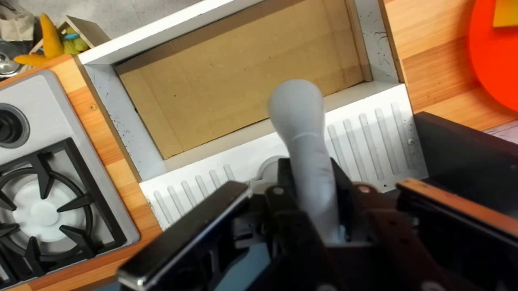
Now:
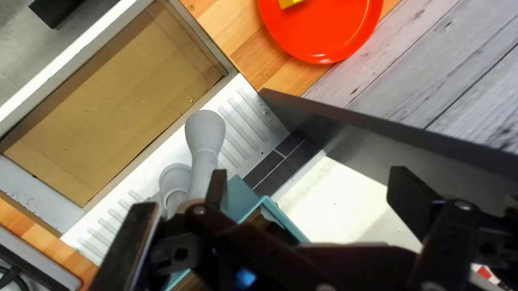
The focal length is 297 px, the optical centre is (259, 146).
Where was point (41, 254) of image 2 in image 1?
[116, 192]
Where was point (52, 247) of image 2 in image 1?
[128, 189]
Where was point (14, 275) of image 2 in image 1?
[86, 202]
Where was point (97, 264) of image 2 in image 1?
[161, 226]
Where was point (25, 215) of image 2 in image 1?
[118, 146]
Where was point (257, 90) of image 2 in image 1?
[414, 112]
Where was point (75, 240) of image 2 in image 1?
[152, 192]
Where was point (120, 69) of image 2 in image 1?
[263, 34]
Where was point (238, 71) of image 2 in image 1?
[401, 81]
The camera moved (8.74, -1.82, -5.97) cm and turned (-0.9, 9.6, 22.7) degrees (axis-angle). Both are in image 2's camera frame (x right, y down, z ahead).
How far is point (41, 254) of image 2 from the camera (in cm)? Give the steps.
Same point in image 1: (116, 192)
Lens distortion: small
With the camera's turn undone = (116, 192) rotated by (0.9, -9.6, -22.7) degrees = (83, 258)
Disparity in x = 83 − 41 = 42 px
Pixels from centre = 83 − 259 = -176 px
Depth = (focal length × move right − pixels from centre × move ahead) / disparity = (297 × 8.74 − (-176) × (-5.97)) / 42 = (2595.78 − 1050.72) / 42 = 1545.06 / 42 = 36.8 cm
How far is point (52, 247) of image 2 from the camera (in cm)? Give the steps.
Same point in image 1: (128, 189)
Lens distortion: small
With the camera's turn undone = (128, 189) rotated by (0.9, -9.6, -22.7) degrees = (95, 249)
Disparity in x = 95 − 52 = 43 px
Pixels from centre = 95 − 259 = -164 px
Depth = (focal length × move right − pixels from centre × move ahead) / disparity = (297 × 8.74 − (-164) × (-5.97)) / 43 = (2595.78 − 979.08) / 43 = 1616.7 / 43 = 37.6 cm
